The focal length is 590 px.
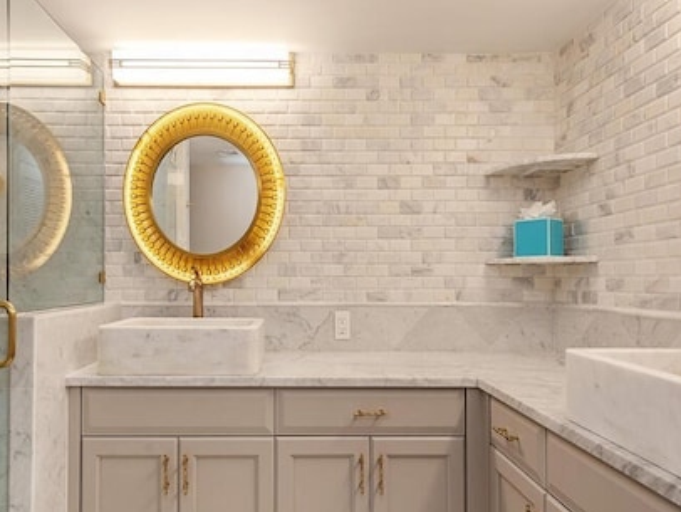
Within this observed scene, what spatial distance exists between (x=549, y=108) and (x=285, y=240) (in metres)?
1.36

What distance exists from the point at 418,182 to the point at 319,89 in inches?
24.5

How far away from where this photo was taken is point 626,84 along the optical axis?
88.4 inches

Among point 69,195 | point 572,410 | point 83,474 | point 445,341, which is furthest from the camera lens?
point 445,341

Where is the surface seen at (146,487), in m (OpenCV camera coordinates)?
(-0.67, 0.79, 1.94)

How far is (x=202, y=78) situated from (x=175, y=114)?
20cm

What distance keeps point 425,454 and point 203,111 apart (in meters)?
1.74

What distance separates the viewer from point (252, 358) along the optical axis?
6.69 feet

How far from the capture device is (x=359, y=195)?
273 centimetres

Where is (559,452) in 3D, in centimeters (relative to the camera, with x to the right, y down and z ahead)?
(53, 48, 148)

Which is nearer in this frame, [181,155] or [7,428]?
[7,428]

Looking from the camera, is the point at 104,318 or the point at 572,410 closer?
the point at 572,410

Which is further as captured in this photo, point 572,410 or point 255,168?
point 255,168

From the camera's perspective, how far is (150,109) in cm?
268

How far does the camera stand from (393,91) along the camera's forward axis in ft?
9.09

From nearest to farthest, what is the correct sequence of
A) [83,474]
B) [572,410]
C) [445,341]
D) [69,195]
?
[572,410] → [83,474] → [69,195] → [445,341]

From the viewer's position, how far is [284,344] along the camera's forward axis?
8.70 ft

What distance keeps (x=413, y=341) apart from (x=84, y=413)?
143 centimetres

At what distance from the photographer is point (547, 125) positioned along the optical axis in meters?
2.83

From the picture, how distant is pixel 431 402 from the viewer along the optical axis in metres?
2.03

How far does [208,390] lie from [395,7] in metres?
1.60

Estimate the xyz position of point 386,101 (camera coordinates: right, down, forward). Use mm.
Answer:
(204, -707, 2767)

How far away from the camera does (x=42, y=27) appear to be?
2134 mm
